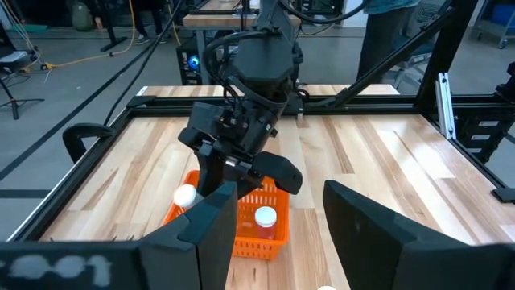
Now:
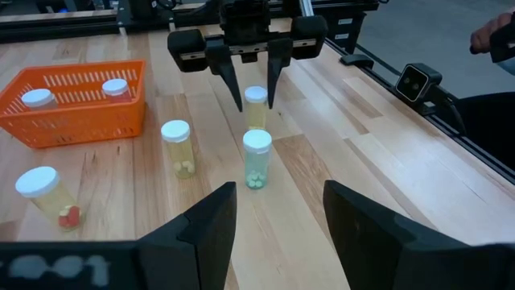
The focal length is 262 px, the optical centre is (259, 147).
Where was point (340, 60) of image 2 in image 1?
[493, 193]
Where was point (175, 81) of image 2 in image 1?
[304, 189]
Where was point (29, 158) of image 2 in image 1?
hidden
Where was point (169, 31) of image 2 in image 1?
[296, 119]
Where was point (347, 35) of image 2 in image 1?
[487, 137]
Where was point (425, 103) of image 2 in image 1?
out of view
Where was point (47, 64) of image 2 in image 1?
hidden
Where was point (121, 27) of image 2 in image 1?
hidden
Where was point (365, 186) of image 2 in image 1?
out of view
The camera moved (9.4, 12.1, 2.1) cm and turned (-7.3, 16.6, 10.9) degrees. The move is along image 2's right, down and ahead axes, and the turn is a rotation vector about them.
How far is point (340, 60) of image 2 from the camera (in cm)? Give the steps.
In image 1: (493, 193)
Lens distortion: small
Corrected for the turn = (493, 193) rotated by (7.3, -16.6, -10.9) degrees = (382, 124)
Shift in y = 124 - 60 = 64 px
Pixels from centre = 124 - 147 = -23 px
Depth = (focal length · move down - pixels from centre · move ahead) / shift = (262 · 12.1 - (-23) · 2.1) / 64 = (3170.2 - (-48.3)) / 64 = 3218.5 / 64 = 50.3 cm
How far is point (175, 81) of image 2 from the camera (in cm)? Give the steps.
In image 1: (304, 189)
Lens distortion: small
Corrected for the turn = (304, 189) rotated by (7.3, -16.6, -10.9) degrees = (232, 153)
Shift in y = 153 - 81 = 72 px
Pixels from centre = 153 - 147 = 6 px
Depth = (focal length · move down - pixels from centre · move ahead) / shift = (262 · 12.1 - 6 · 2.1) / 72 = (3170.2 - 12.6) / 72 = 3157.6 / 72 = 43.9 cm
